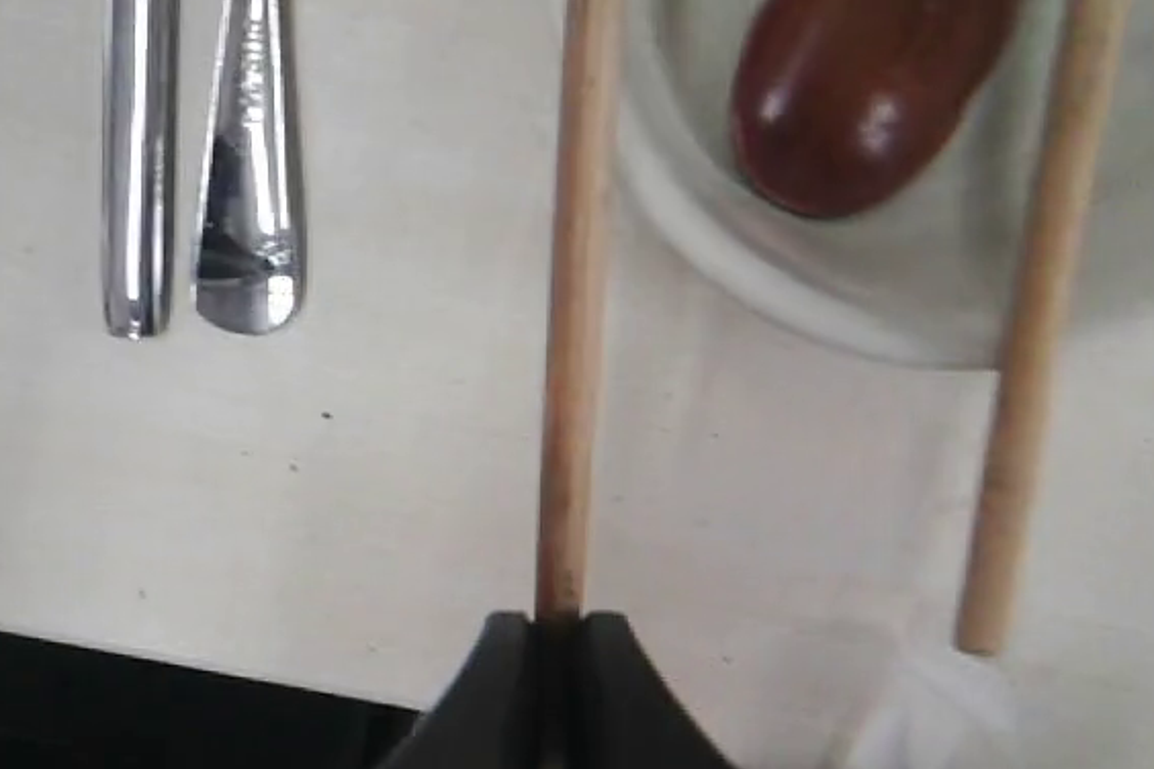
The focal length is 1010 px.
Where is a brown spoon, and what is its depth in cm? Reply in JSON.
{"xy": [868, 76], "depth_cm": 16.4}
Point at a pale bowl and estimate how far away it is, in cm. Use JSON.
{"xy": [737, 260], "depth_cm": 14.3}
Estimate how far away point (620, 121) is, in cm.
14.1
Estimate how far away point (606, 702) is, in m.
0.093
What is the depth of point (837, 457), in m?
0.204
